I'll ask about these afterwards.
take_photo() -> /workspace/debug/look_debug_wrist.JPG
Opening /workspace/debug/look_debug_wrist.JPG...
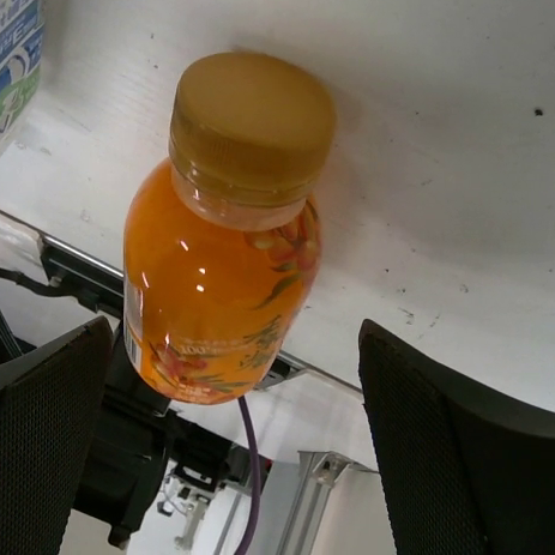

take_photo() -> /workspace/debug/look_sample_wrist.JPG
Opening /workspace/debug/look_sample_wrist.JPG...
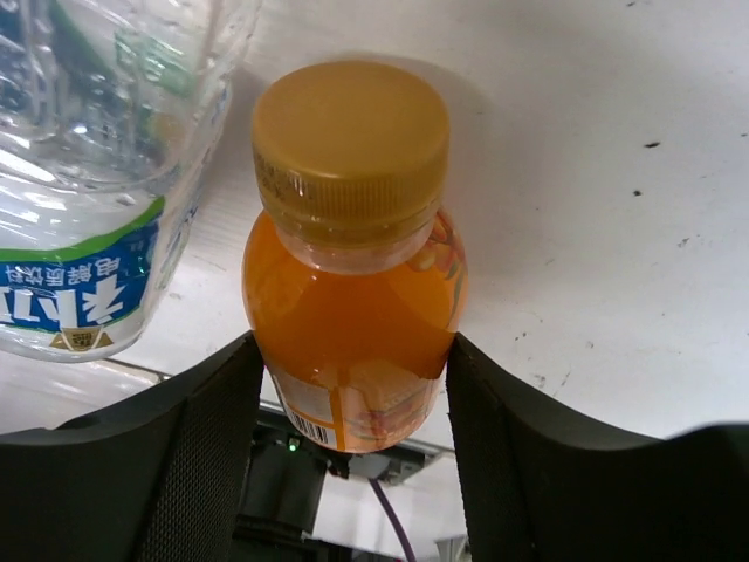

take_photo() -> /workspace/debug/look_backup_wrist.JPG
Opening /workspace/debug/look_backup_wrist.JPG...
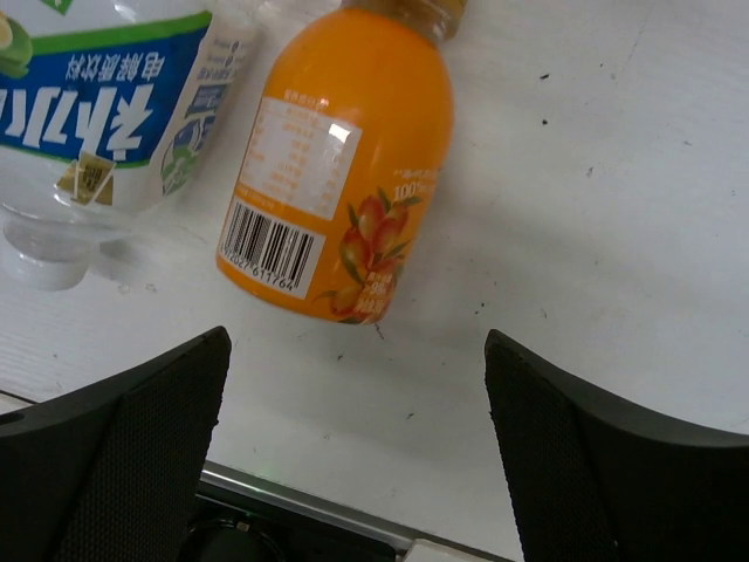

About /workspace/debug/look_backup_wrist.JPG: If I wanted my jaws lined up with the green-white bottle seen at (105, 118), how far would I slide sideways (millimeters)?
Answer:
Probably 72 mm to the left.
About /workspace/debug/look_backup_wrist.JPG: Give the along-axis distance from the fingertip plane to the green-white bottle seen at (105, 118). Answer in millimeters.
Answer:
The green-white bottle seen at (105, 118): 39 mm.
